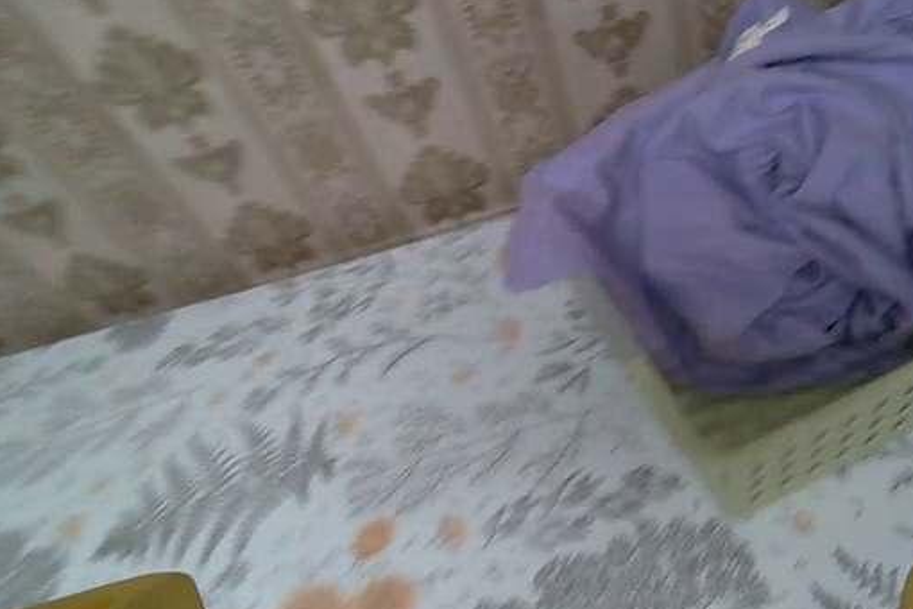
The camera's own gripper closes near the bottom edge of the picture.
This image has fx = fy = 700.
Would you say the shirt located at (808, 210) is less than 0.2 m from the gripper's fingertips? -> no
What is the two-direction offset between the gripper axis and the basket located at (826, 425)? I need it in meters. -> The sideways and vertical offset from the gripper's axis to the basket located at (826, 425) is 0.114 m right and 0.080 m down.
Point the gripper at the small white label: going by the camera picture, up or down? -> Shift up, then it points at the small white label.
